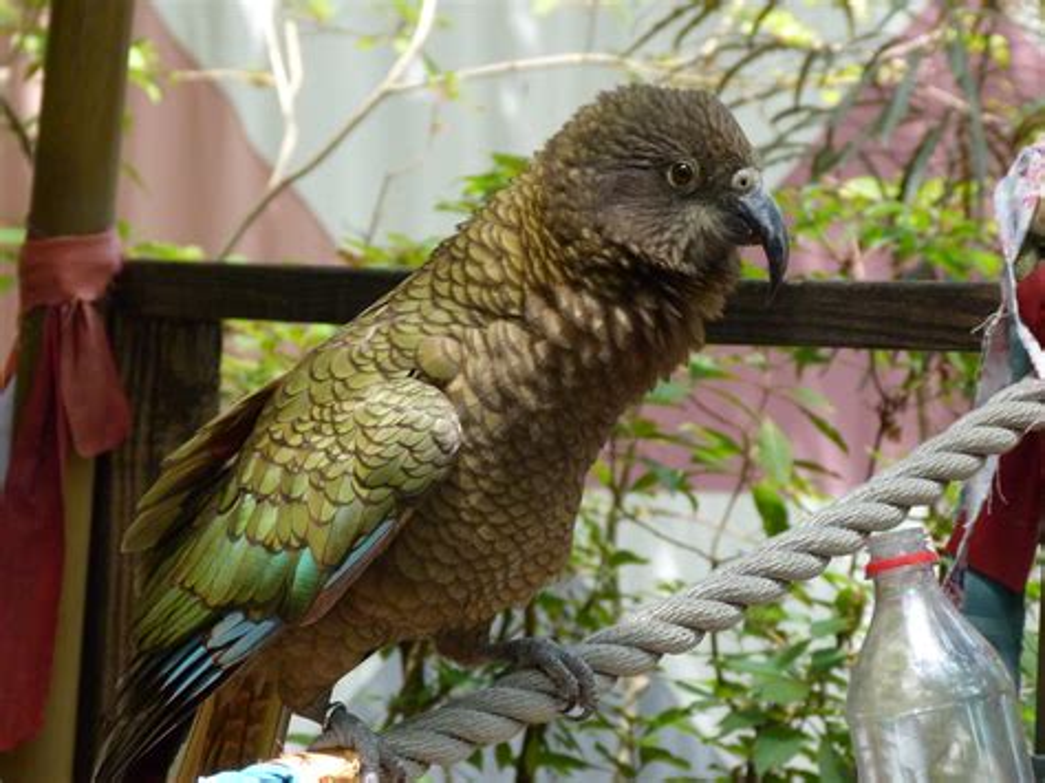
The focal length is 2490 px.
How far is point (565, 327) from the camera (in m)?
1.206
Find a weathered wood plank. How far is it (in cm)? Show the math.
Position in the image: (737, 327)
Edges: (122, 287), (988, 314)
Size in pixels = sqrt((988 - 122)^2 + (314 - 287)^2) = 866 px
Actual size: about 48.0 cm
Depth = focal length * actual size / size in pixels = 2490 * 48.0 / 866 = 138.0 cm
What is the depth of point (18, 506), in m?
1.535
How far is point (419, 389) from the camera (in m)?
1.203
